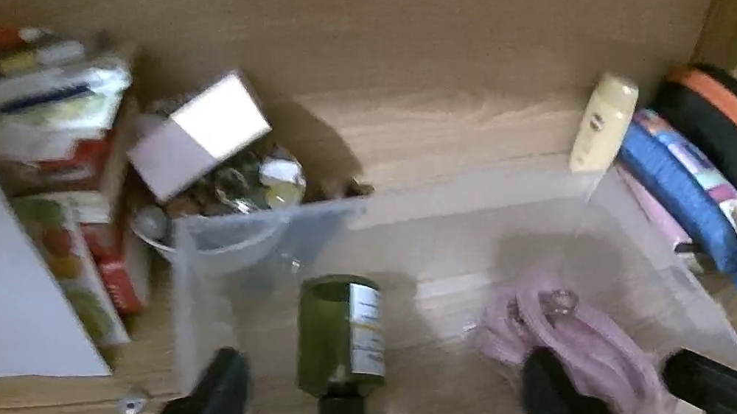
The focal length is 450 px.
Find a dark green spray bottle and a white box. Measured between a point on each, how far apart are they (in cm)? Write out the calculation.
Dark green spray bottle: at (342, 344), depth ≈ 19.4 cm
White box: at (202, 133), depth ≈ 20.9 cm
Gap in the image plane ≈ 12.2 cm
Depth gap = 20.9 − 19.4 = 1.5 cm
Distance = √(gap in the image plane² + depth gap²) = √(12.2² + 1.5²) = 12.3 cm
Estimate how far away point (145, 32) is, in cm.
22.1
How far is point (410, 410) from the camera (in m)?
0.222
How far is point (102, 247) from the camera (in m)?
0.191
